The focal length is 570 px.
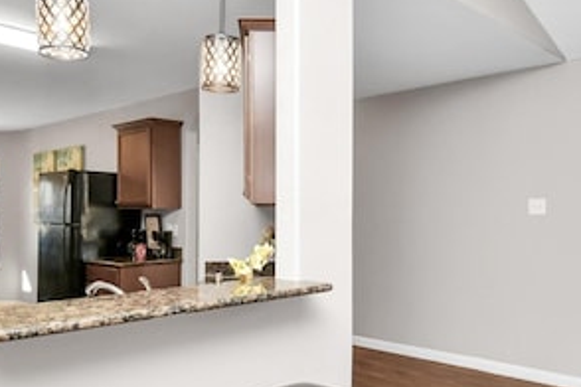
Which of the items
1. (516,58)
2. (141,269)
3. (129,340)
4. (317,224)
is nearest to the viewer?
(129,340)

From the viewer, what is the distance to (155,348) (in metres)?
1.62

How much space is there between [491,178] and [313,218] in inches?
118

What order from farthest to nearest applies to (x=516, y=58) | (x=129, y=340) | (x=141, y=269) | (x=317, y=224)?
(x=141, y=269) → (x=516, y=58) → (x=317, y=224) → (x=129, y=340)

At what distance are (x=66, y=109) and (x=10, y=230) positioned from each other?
2.75 meters

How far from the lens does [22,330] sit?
122cm

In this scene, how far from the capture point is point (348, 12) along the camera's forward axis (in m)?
2.28

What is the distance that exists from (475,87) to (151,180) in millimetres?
2948

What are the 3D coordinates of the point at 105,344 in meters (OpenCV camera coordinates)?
(-0.50, 0.41, 1.51)

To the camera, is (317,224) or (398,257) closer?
(317,224)

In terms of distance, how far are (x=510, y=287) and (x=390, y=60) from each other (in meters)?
2.00

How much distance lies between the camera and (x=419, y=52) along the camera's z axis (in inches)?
156

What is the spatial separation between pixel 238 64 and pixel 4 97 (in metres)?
4.47

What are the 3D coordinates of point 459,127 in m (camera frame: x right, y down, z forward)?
(1.41, -0.54, 4.87)

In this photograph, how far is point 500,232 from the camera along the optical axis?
4.59 metres

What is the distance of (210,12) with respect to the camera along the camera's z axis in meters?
3.44

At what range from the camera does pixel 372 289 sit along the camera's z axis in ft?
17.6

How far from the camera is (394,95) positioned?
5.32 m

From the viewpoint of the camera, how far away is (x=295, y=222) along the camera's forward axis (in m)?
2.04

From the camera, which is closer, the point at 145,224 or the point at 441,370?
the point at 441,370

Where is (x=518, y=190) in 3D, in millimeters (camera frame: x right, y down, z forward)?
(1766, -14, 4510)

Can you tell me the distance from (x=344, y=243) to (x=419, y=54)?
2.22 m

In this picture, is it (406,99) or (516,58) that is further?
(406,99)
